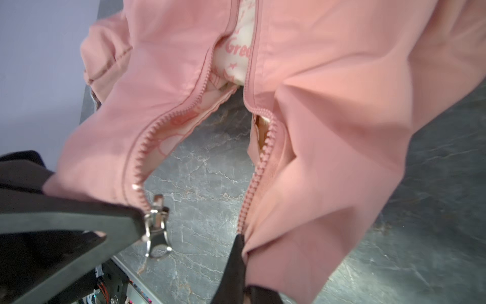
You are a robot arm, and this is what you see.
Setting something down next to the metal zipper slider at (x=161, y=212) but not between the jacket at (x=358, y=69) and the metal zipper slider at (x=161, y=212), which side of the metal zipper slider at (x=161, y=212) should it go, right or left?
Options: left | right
left
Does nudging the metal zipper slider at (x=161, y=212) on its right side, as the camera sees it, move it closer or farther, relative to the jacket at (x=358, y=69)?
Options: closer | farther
farther
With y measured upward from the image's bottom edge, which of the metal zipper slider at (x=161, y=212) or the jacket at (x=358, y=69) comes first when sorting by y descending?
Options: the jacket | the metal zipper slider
the jacket
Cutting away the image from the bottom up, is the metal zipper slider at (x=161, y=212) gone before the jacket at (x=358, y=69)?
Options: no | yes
yes
